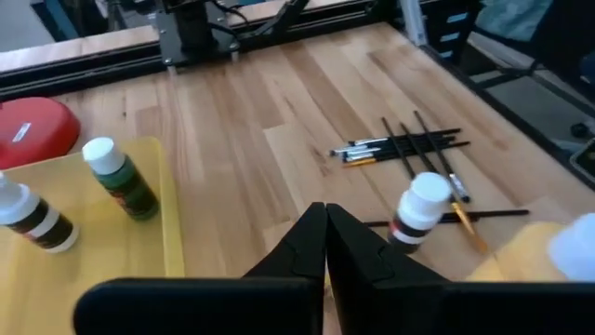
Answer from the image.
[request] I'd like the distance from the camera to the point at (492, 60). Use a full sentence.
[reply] Along the camera's viewing axis, the point at (492, 60) is 2.077 m out.
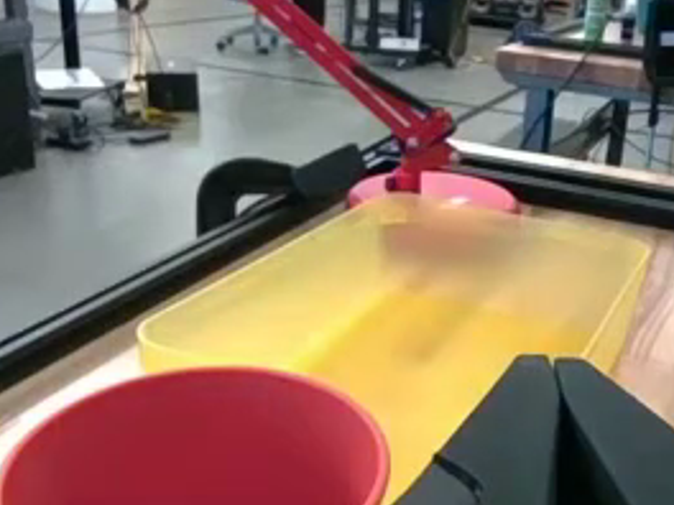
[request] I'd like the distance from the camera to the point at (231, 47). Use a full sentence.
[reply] Along the camera's viewing axis, the point at (231, 47) is 5.338 m out.
